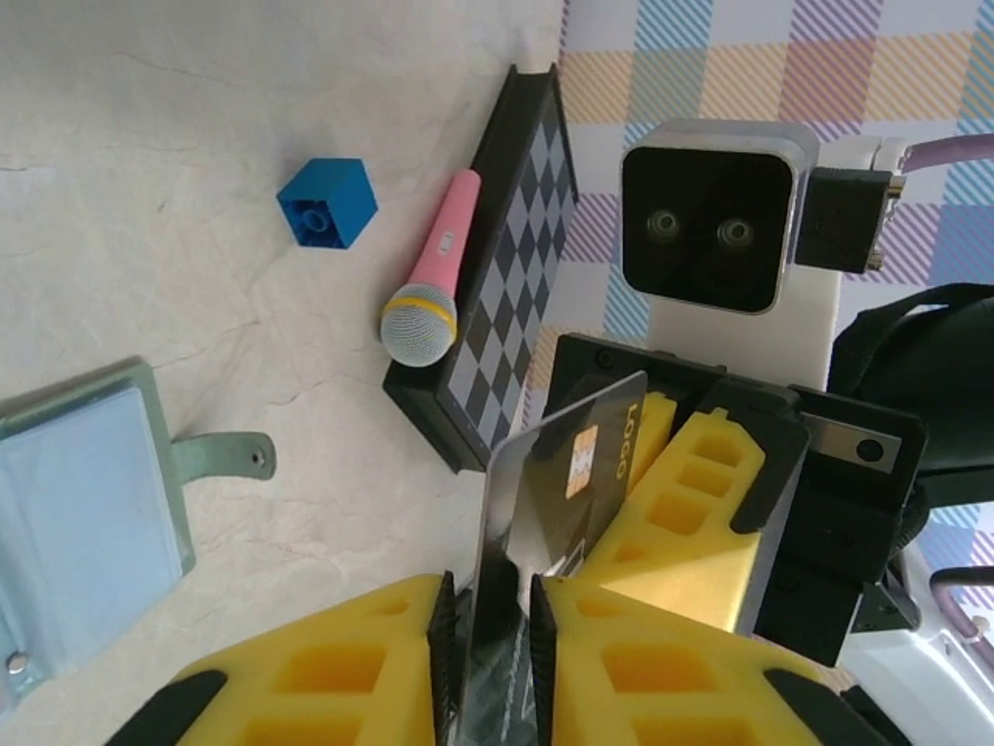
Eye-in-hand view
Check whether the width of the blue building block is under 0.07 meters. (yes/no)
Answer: yes
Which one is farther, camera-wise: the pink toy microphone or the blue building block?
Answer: the pink toy microphone
